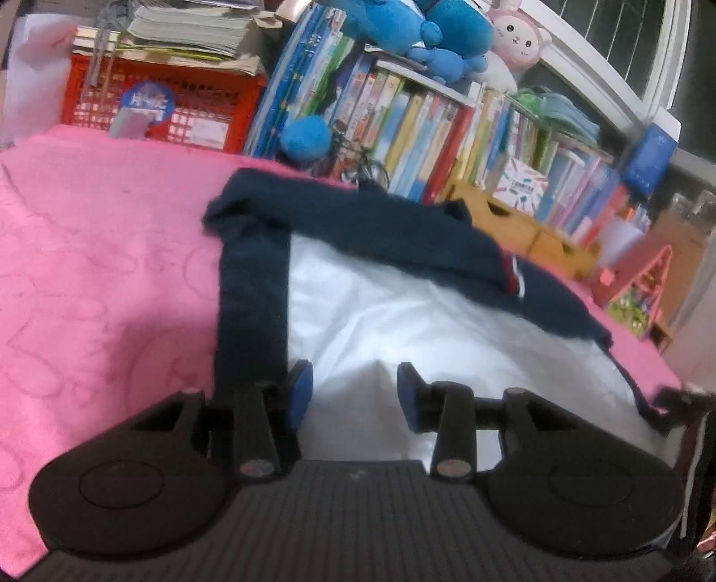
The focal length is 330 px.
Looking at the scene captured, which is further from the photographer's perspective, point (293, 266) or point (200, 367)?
point (293, 266)

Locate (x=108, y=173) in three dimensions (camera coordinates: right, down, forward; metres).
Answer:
(-0.271, -0.125, 0.272)

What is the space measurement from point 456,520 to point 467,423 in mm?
33

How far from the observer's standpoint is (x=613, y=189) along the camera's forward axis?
0.647 meters

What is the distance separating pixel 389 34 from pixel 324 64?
127mm

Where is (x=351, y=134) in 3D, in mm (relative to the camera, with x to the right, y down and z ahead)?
(-11, -264, 532)

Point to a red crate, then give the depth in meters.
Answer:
[165, 108], 0.402 meters

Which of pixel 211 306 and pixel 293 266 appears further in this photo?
pixel 293 266

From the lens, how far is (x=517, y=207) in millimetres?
618

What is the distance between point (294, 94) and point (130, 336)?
45.3cm

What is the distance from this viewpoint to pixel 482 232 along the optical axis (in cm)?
44.0

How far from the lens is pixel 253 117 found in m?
0.447

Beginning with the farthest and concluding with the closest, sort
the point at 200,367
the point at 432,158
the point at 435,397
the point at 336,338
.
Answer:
1. the point at 432,158
2. the point at 336,338
3. the point at 200,367
4. the point at 435,397

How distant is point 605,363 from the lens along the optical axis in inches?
12.22

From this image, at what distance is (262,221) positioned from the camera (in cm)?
25.6

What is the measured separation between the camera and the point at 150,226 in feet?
0.732

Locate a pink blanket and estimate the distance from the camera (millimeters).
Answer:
(98, 268), 162 millimeters

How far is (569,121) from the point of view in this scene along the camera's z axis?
0.588m

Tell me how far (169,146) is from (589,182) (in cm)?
86.7
